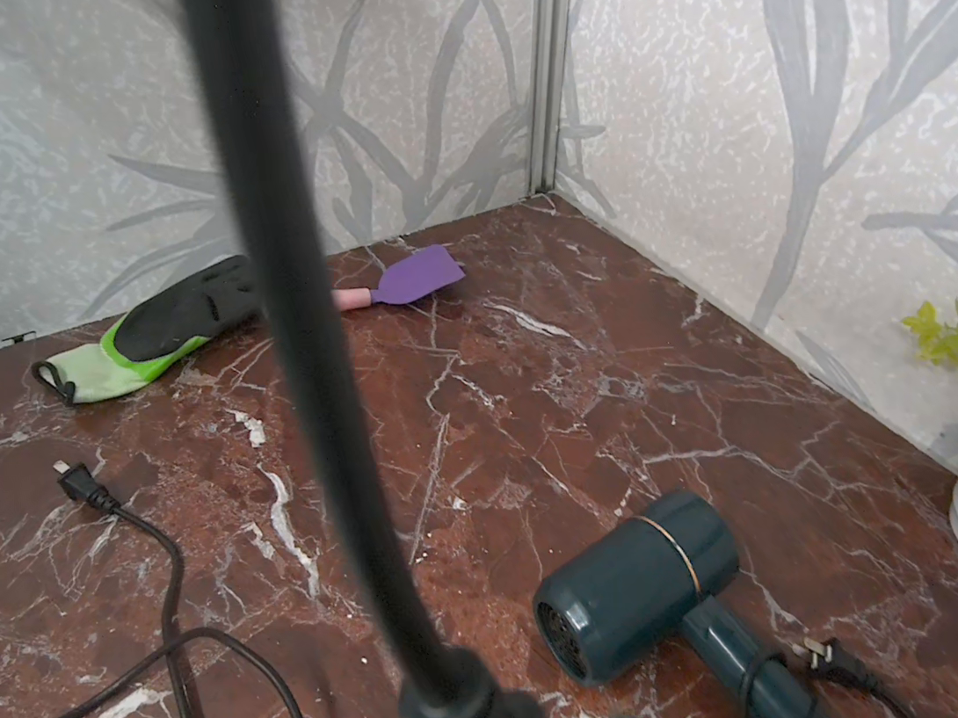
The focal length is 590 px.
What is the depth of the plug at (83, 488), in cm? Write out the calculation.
True span: about 5.1 cm
Opposite edges: (57, 461), (108, 513)
Span in the image = sqrt((108 - 57)^2 + (513 - 461)^2) = 73 px
Depth = focal length * true span / span in the image = 590 * 5.1 / 73 = 41.2 cm
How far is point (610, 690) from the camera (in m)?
0.358
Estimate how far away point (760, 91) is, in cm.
55.9
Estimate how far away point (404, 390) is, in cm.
52.8
